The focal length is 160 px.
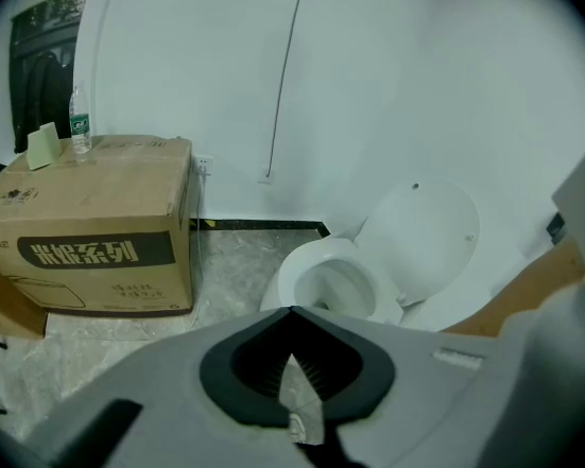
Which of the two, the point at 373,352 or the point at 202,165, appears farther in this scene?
the point at 202,165

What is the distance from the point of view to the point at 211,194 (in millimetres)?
775

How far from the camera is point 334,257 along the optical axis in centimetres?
52.3

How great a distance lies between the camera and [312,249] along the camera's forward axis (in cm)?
51.4

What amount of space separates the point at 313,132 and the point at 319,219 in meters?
0.685

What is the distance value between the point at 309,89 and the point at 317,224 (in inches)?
36.77

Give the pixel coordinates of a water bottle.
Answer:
(80, 126)

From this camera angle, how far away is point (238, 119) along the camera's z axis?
564 mm

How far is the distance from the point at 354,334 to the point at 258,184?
0.866 metres

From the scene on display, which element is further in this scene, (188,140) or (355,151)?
(355,151)

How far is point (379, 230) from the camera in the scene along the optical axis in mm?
572

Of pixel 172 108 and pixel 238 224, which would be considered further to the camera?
pixel 238 224

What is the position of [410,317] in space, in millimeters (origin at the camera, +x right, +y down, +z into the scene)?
(409, 288, 451)

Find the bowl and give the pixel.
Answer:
(331, 280)

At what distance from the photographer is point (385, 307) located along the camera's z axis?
17.79 inches

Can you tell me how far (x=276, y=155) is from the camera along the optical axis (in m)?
0.756

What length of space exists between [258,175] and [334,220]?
2.187ft

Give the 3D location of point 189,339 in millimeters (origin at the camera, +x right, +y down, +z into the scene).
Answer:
(-51, 53, 63)

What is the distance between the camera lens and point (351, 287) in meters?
0.563
